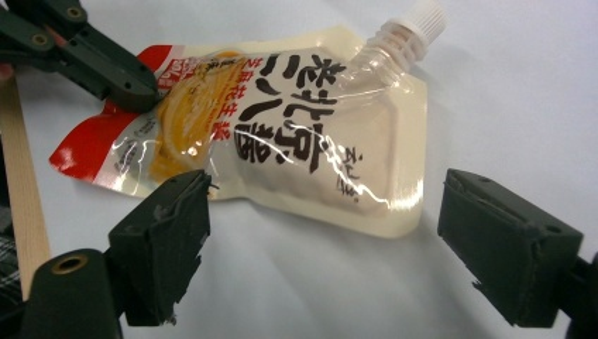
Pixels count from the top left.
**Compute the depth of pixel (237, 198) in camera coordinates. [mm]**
about 132 mm

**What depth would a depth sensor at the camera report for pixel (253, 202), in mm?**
about 130 mm

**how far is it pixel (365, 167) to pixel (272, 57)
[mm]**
about 66 mm

